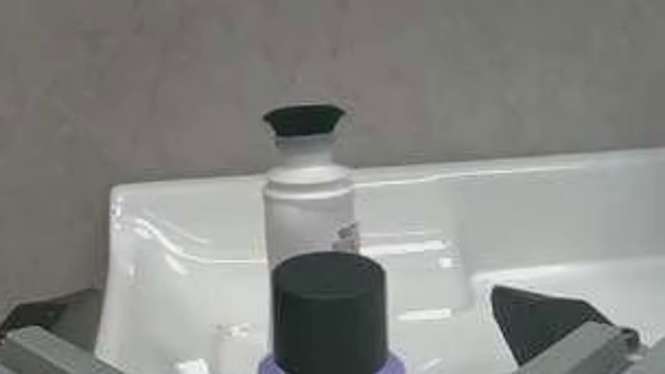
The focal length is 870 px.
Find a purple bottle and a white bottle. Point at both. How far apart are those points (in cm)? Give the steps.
Purple bottle: at (329, 294), depth ≈ 24.3 cm
White bottle: at (309, 195), depth ≈ 35.3 cm
Difference in the image plane ≈ 1.7 cm
Depth difference = 35.3 - 24.3 = 11.0 cm
Total distance = sqrt(difference in the image plane^2 + depth difference^2) = sqrt(1.7^2 + 11.0^2) = 11.1 cm
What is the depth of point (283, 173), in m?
0.361
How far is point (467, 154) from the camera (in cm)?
57.1
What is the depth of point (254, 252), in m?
0.527
